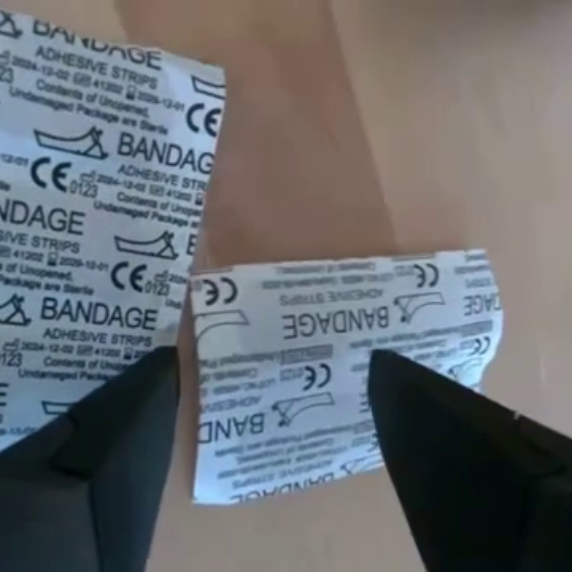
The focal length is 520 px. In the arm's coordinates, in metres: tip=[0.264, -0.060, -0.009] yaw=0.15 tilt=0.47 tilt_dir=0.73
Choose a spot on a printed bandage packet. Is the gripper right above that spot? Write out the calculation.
Printed bandage packet: pixel (293, 318)
Going straight down, the gripper lands at: (274, 369)
Error right in the picture ≈ 0.005 m
Error up in the picture ≈ 0.010 m
Picture right, in the arm's axes = (cos(yaw), sin(yaw)) = (cos(0.15), sin(0.15)) = (0.989, 0.149)
Picture up, in the arm's axes = (-sin(yaw), cos(yaw)) = (-0.149, 0.989)
Move = error right × picture right + error up × picture up = 0.005 × (0.989, 0.149) + 0.010 × (-0.149, 0.989) = (0.003, 0.011) m
Target = tip + move = (0.264, -0.060) + (0.003, 0.011) = (0.267, -0.049) m
Length of the move = √(0.003² + 0.011²) = 0.011 m
Lined up (within 0.02 m)? 0.011 < 0.02, so yes
